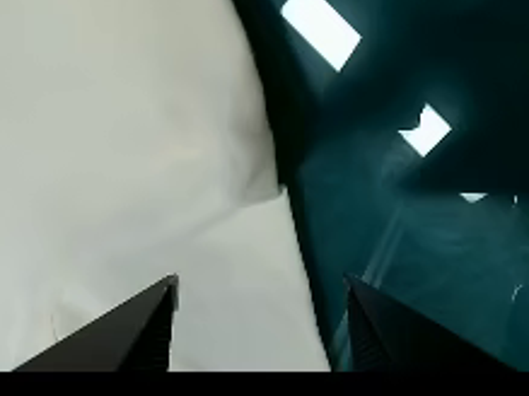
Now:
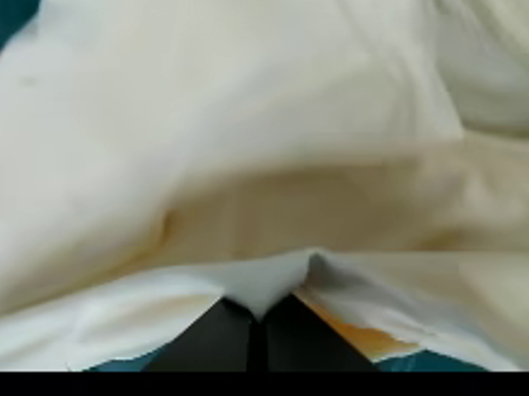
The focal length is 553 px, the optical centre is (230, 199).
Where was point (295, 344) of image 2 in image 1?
on the gripper
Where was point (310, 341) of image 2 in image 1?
on the gripper
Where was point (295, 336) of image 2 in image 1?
on the gripper
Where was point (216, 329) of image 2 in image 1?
on the gripper
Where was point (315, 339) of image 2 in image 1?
on the gripper
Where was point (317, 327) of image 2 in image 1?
on the gripper
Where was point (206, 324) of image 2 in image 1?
on the gripper
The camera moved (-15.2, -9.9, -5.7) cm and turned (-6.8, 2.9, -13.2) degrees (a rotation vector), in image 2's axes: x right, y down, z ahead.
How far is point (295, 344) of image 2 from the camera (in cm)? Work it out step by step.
Match in image 1: it moves with the camera, so can't triangulate
Depth ≈ 11.8 cm
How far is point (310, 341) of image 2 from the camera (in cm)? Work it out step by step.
Match in image 1: it moves with the camera, so can't triangulate
Depth ≈ 11.8 cm
